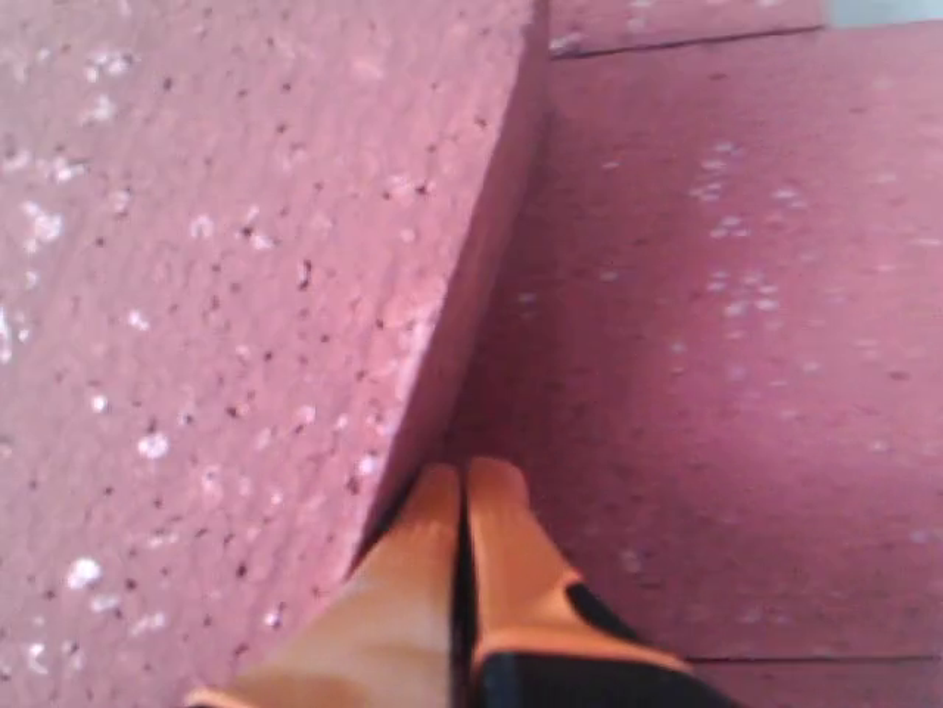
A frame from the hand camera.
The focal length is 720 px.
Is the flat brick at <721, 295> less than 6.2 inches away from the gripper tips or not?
yes

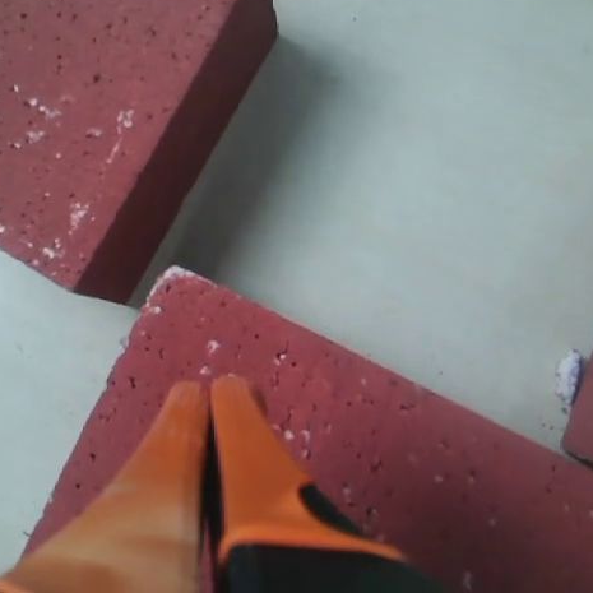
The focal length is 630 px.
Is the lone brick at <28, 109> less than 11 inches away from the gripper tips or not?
yes

